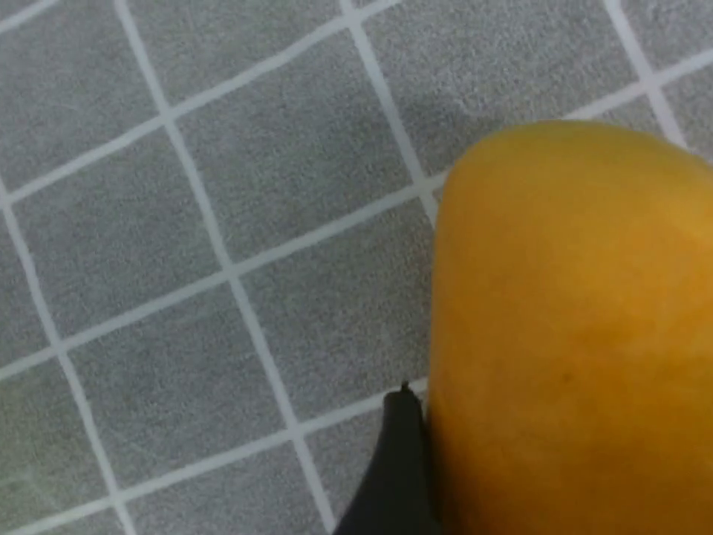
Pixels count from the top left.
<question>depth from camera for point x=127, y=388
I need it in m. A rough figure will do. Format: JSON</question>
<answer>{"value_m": 0.17}</answer>
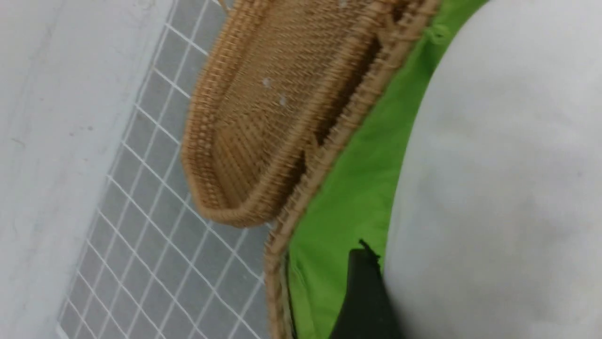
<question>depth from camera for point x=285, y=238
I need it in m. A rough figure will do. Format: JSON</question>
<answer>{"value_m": 0.23}</answer>
